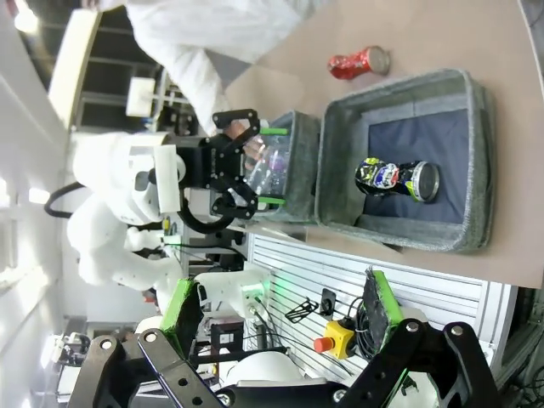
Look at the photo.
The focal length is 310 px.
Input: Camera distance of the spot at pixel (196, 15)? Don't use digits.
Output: eight hundred two millimetres
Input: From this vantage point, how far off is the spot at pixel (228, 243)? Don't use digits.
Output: two thousand nine hundred thirty-four millimetres
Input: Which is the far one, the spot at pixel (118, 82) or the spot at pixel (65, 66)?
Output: the spot at pixel (118, 82)
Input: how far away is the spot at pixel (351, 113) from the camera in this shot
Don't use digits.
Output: five hundred thirty-six millimetres
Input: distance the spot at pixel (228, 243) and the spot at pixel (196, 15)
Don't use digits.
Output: two thousand three hundred twenty-six millimetres
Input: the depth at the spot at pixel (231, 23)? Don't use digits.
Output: eight hundred thirty-six millimetres
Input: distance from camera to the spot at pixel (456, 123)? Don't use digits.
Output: three hundred seventy-three millimetres
